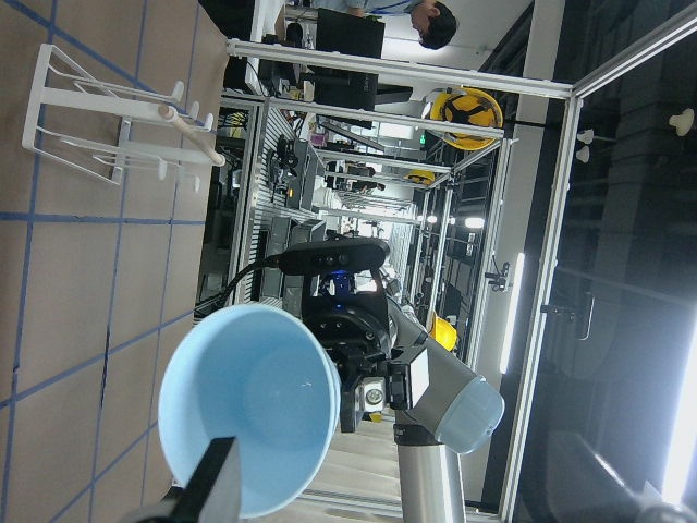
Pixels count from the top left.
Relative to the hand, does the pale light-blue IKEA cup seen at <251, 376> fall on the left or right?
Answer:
Left
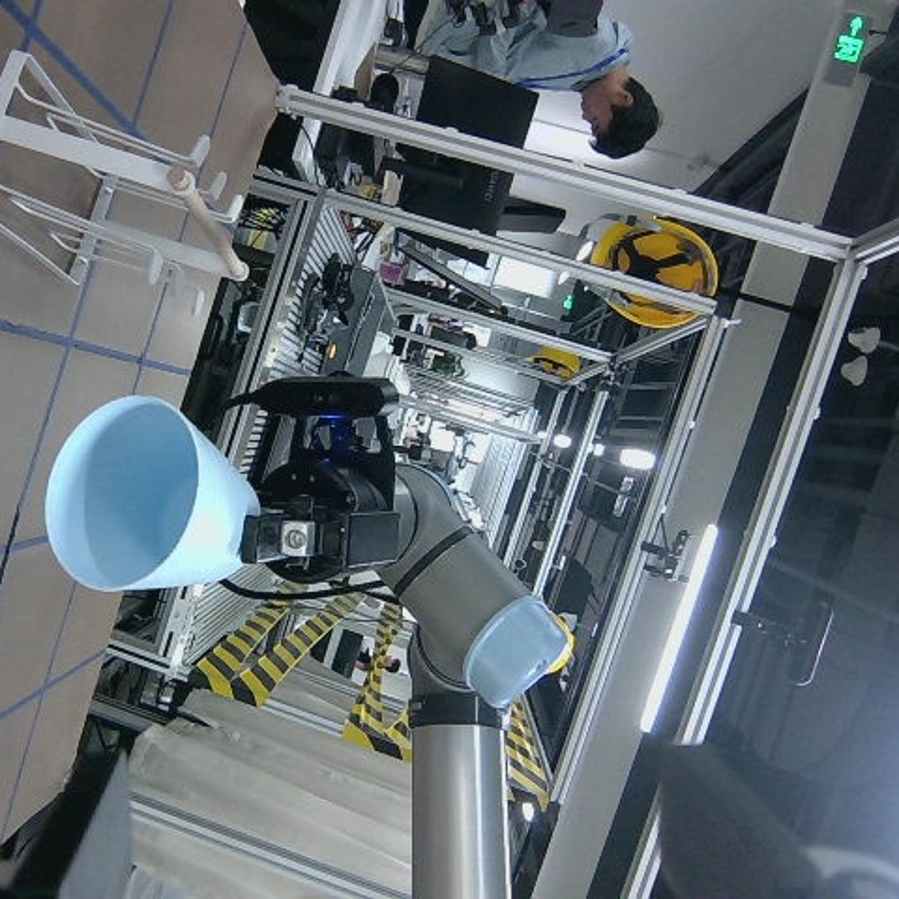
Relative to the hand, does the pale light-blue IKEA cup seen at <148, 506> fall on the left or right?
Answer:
Left
